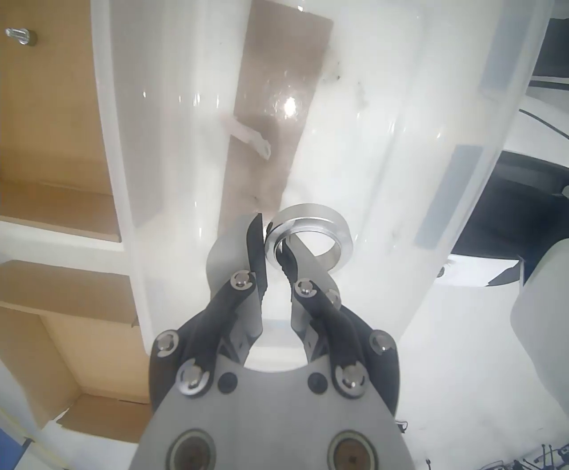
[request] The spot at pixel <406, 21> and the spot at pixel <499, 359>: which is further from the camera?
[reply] the spot at pixel <499, 359>
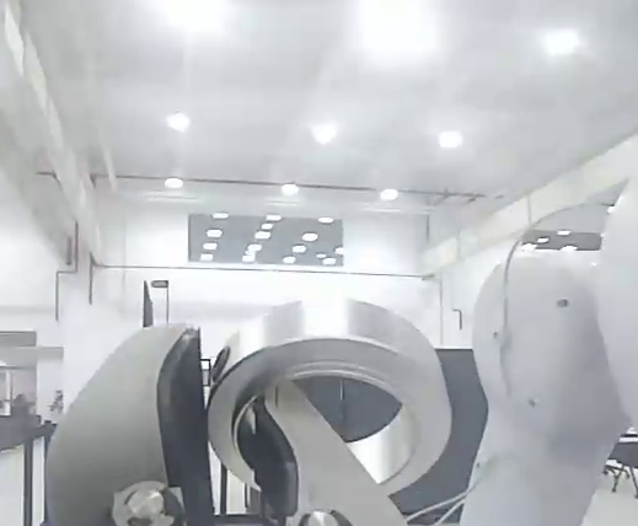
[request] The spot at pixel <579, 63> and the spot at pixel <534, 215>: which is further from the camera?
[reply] the spot at pixel <534, 215>
